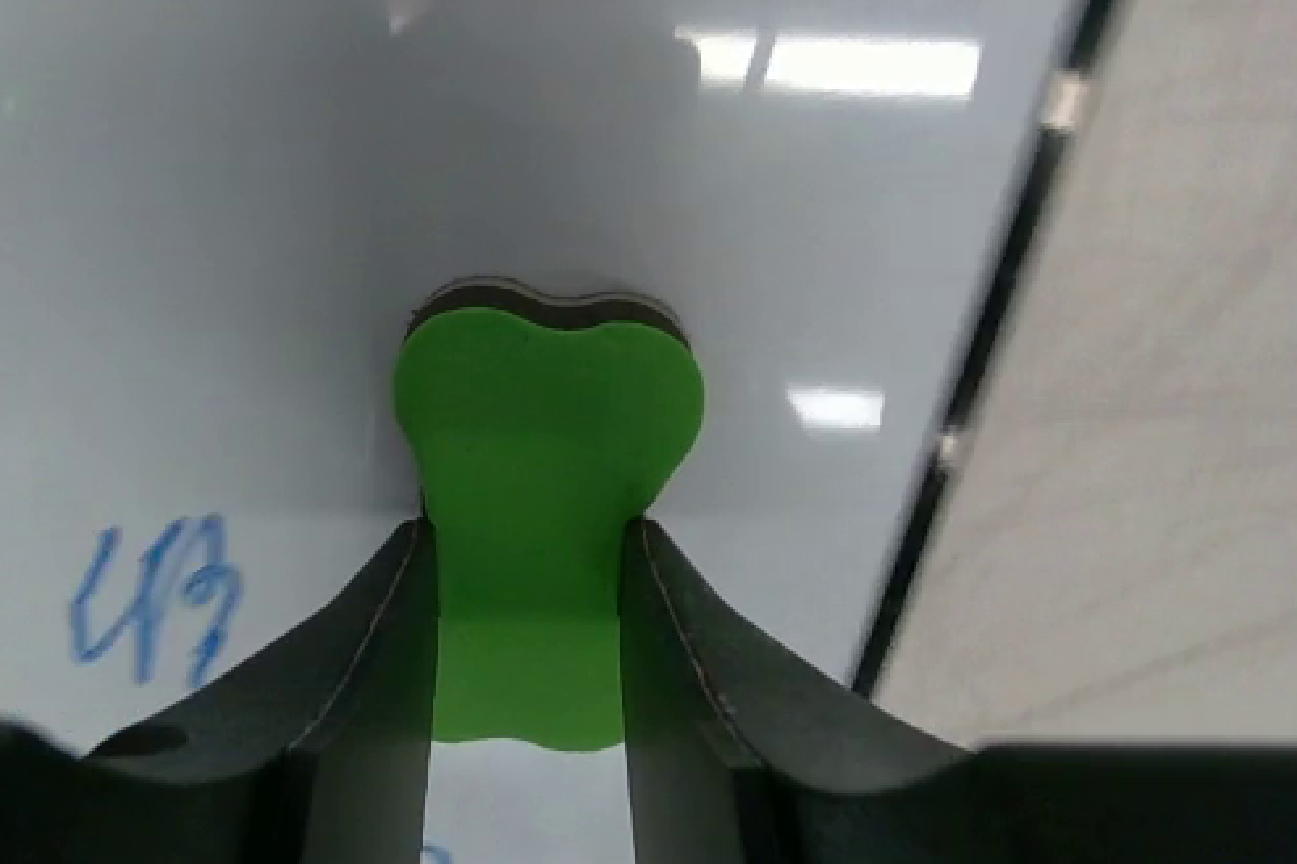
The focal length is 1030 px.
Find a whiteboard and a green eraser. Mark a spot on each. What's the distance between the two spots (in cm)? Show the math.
Whiteboard: pixel (74, 224), depth ≈ 14.9 cm
Green eraser: pixel (547, 413), depth ≈ 14.5 cm
Offset in the image plane ≈ 7.5 cm
Depth offset = 14.9 − 14.5 = 0.4 cm
Straight-line distance = √(offset in the image plane² + depth offset²) = √(7.5² + 0.4²) = 7.5 cm
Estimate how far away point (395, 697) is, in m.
0.097
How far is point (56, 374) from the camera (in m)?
0.160
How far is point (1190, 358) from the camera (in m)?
0.155
